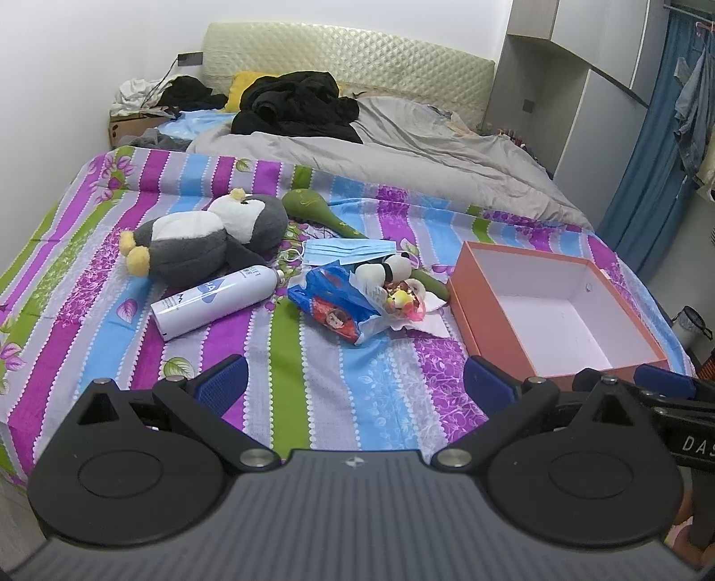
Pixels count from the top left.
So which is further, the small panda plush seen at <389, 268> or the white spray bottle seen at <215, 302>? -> the small panda plush
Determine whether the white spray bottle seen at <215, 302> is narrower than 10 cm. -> yep
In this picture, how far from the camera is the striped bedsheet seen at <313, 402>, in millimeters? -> about 421 mm
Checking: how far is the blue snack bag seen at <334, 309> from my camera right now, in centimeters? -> about 51.7 cm
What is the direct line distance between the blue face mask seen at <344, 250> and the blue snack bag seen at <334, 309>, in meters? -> about 0.179 m
